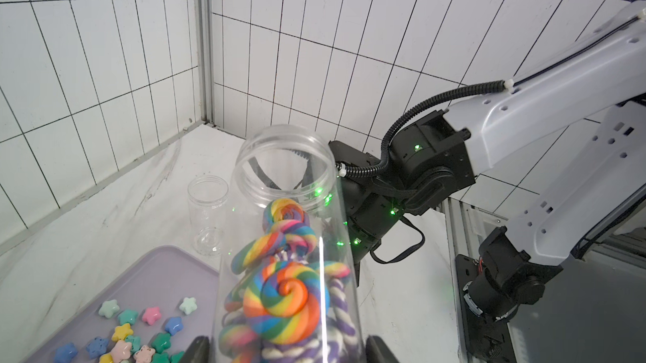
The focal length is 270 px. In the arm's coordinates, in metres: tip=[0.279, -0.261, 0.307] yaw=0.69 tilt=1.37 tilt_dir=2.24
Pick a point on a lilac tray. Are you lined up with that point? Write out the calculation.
Lilac tray: at (168, 276)
Where the gripper would land if it went straight down: (284, 349)
Offset right in the image ≈ -0.147 m
Offset up in the image ≈ 0.215 m
Image right, in the arm's axes = (cos(yaw), sin(yaw)) = (cos(0.69), sin(0.69)) = (0.771, 0.637)
Image up, in the arm's axes = (-sin(yaw), cos(yaw)) = (-0.637, 0.771)
Move = offset right × image right + offset up × image up = -0.147 × (0.771, 0.637) + 0.215 × (-0.637, 0.771) = (-0.250, 0.072) m
Target = tip + move = (0.279, -0.261) + (-0.250, 0.072) = (0.029, -0.189) m
Length of the move = √((-0.250)² + 0.072²) = 0.260 m
Lined up (within 0.02 m)? 0.260 ≥ 0.02, so no
